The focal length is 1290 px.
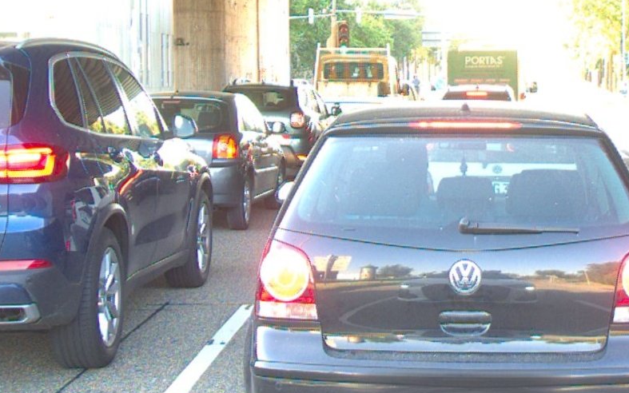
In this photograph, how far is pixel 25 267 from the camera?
649cm

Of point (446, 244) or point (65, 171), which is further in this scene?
point (65, 171)

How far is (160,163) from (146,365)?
1688 mm

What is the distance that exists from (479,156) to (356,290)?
61cm

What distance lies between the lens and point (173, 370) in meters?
7.20

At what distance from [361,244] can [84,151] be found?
9.14 feet

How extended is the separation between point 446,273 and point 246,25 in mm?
29058

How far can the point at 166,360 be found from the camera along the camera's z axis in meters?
7.55

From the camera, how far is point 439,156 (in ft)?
14.8

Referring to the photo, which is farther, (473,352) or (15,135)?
(15,135)

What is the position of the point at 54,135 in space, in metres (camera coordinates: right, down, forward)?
(-1.32, -0.30, 6.74)

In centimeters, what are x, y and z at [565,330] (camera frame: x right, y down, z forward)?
(86, 44, 443)

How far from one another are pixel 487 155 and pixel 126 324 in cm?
376

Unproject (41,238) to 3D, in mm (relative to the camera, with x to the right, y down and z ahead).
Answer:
(-1327, 191, 6530)

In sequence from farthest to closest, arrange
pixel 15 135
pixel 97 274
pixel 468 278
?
pixel 97 274
pixel 15 135
pixel 468 278

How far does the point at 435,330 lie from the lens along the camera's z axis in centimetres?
436

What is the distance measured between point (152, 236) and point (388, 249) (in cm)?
399

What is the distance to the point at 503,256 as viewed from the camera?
171 inches

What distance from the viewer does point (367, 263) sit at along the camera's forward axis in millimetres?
4332

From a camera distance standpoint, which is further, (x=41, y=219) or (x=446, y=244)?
(x=41, y=219)

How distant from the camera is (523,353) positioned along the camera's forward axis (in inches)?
169

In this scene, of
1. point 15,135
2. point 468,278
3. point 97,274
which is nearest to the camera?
point 468,278

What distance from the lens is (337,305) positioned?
14.4 feet
